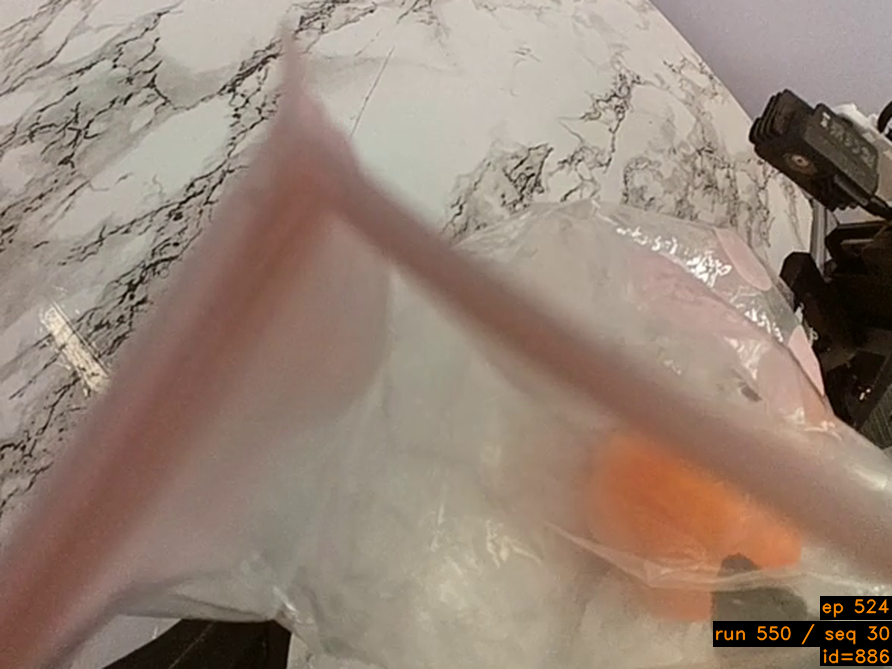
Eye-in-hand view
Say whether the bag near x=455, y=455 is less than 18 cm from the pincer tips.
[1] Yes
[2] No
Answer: [1] Yes
